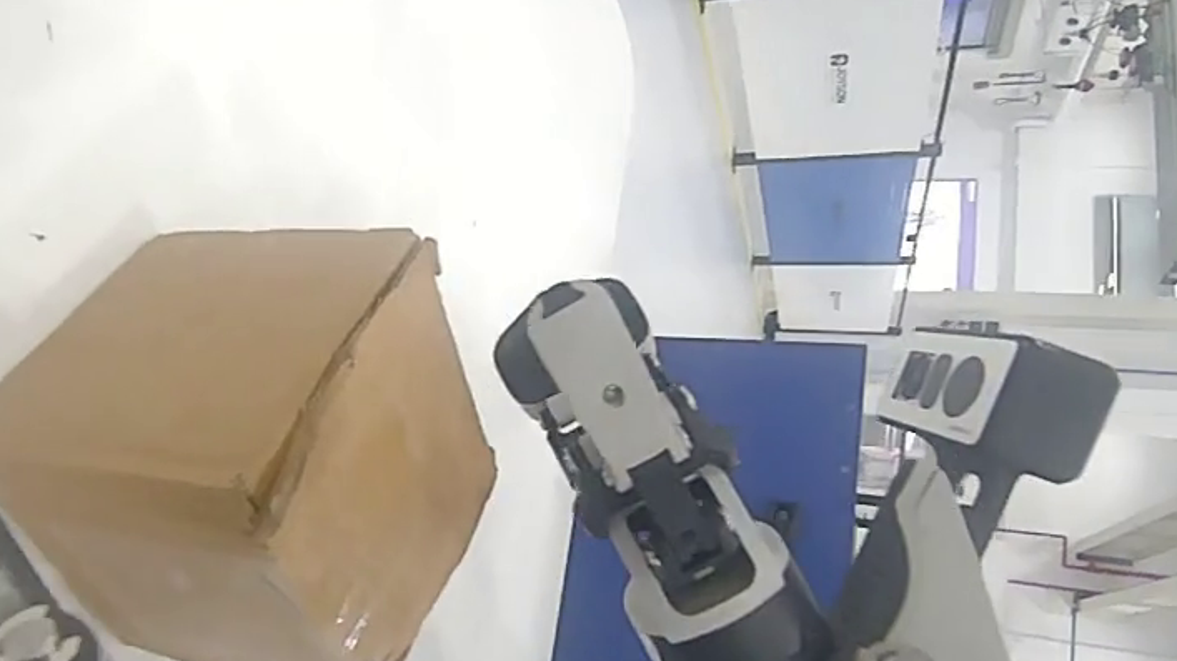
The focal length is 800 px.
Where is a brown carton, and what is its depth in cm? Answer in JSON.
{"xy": [245, 448], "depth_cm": 14.0}
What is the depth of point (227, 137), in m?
0.238
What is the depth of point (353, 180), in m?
0.300
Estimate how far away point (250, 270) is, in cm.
18.4
